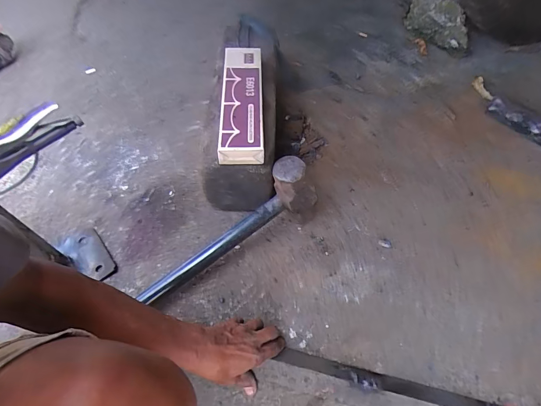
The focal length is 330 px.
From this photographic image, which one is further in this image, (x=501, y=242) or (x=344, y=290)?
(x=501, y=242)

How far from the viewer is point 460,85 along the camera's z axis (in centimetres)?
103.2

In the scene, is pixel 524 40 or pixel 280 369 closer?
pixel 280 369

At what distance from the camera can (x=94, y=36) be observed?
109.6 cm

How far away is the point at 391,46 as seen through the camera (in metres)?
1.163

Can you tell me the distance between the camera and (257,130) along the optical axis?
595 mm

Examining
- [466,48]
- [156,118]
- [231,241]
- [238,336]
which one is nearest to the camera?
[238,336]

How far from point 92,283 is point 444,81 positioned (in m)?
1.102

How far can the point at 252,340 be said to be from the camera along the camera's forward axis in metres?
0.496

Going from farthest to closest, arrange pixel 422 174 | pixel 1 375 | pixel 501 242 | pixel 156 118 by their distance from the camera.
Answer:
pixel 156 118 > pixel 422 174 > pixel 501 242 > pixel 1 375

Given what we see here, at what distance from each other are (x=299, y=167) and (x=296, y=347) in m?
0.312

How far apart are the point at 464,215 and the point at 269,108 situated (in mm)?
493

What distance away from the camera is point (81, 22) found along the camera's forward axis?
1106 mm

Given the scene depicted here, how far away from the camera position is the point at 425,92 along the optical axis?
0.999 m

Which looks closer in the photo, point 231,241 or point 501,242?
point 231,241

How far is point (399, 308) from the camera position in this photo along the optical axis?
2.025 ft

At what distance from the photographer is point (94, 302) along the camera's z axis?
420 mm

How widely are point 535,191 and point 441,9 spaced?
73.5cm

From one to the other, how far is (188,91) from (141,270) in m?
0.546

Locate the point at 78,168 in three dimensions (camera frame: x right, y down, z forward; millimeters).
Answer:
(-466, -85, 809)

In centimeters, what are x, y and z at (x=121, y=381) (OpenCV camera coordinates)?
(-9.4, 11.3, 21.0)

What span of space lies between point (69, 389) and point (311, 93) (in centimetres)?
94.8

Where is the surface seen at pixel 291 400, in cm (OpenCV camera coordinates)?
(3.4, 31.3, 52.9)
